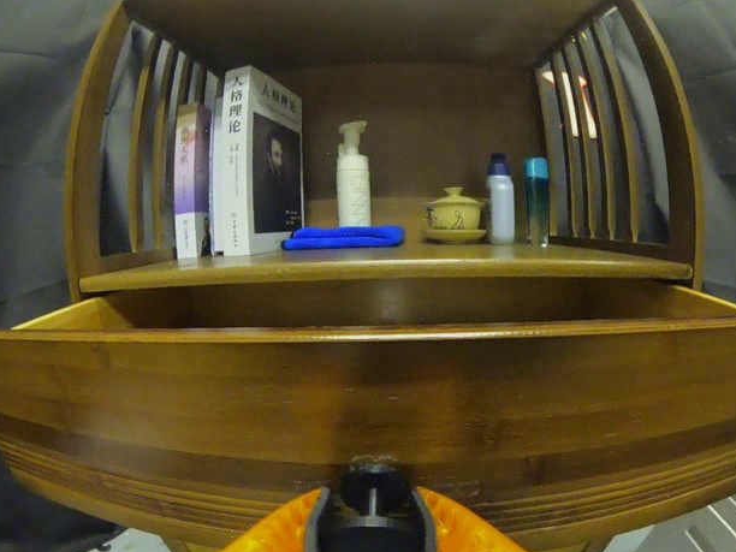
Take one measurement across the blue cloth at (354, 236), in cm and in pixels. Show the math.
True size ~ 14.0 cm
Opposite edges: (287, 239), (403, 235)
Apparent size = sqrt((403 - 287)**2 + (239 - 235)**2) = 116 px
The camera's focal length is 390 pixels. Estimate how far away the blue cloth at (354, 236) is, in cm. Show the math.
Depth = focal length * true size / apparent size = 390 * 14.0 / 116 = 47.1 cm
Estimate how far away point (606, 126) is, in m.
0.337
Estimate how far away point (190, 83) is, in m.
0.409
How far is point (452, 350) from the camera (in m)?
0.139
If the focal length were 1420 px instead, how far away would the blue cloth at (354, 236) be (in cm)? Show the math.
Depth = focal length * true size / apparent size = 1420 * 14.0 / 116 = 171.4 cm
